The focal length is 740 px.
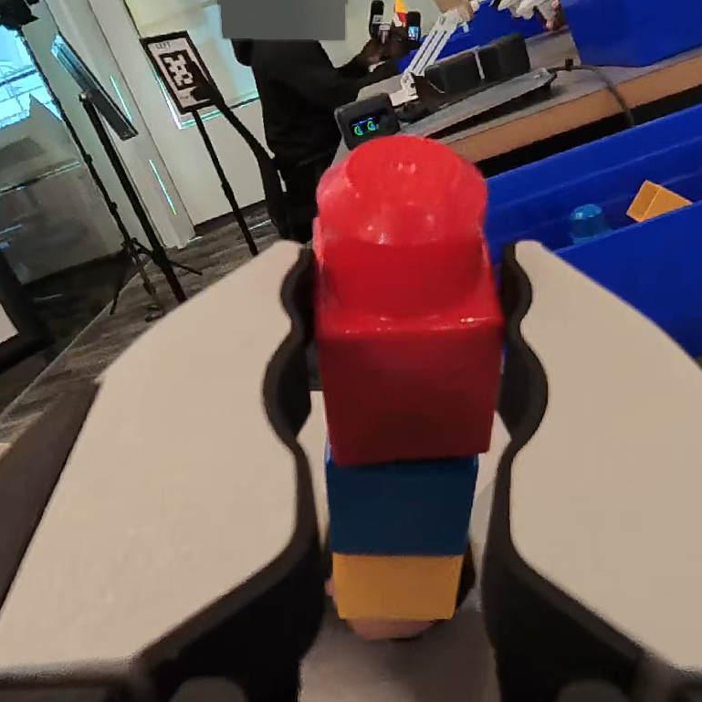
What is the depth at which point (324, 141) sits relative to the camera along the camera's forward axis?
2.319 meters

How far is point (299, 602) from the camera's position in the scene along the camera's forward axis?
0.075 metres

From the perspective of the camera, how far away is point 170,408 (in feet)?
0.300

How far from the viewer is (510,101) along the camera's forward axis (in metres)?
0.911
